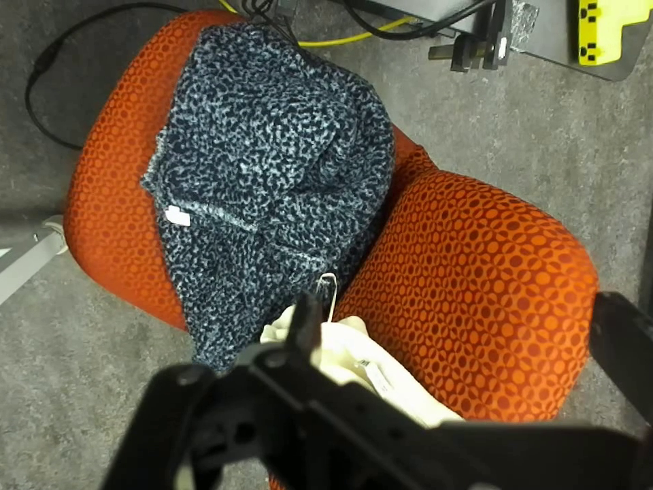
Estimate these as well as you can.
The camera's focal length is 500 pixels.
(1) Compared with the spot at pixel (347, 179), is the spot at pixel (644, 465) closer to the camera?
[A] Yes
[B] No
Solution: A
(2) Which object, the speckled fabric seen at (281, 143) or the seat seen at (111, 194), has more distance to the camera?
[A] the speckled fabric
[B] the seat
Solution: B
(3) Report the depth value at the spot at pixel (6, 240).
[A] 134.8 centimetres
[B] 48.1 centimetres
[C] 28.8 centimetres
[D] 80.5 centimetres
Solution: A
